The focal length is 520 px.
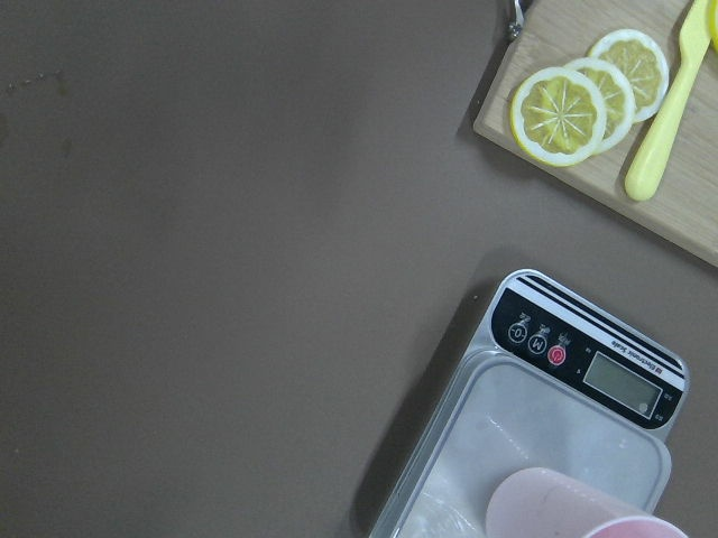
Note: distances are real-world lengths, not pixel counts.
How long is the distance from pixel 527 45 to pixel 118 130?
24.1 cm

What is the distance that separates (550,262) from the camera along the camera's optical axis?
0.336 m

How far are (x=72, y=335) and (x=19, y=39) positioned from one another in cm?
16.1

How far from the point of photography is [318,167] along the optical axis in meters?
0.307

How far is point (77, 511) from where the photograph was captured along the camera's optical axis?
286 millimetres

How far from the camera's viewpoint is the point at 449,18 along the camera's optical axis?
0.320m

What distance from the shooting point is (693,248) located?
0.344m

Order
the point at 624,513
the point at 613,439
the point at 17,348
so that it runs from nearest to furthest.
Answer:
the point at 624,513 < the point at 17,348 < the point at 613,439

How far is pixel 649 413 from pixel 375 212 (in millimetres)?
213

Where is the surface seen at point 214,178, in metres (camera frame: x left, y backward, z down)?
(0.082, -0.296, -0.053)

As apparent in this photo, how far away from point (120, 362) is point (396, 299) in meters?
0.161

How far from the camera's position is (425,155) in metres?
0.319

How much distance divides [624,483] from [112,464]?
11.60 inches

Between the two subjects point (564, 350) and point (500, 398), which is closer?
point (500, 398)

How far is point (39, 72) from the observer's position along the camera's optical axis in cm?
27.8

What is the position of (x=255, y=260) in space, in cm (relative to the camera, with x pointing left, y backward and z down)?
(6.0, -30.1, -0.7)

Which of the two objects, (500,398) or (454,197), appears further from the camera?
(454,197)

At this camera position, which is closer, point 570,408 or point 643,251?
point 570,408

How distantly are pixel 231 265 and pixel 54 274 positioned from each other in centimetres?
9.4

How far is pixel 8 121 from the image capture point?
0.276 m

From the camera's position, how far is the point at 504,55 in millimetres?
321

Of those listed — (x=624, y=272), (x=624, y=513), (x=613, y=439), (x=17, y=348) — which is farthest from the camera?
(x=624, y=272)

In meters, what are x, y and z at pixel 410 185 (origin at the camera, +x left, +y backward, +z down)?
(-0.031, -0.317, -0.053)
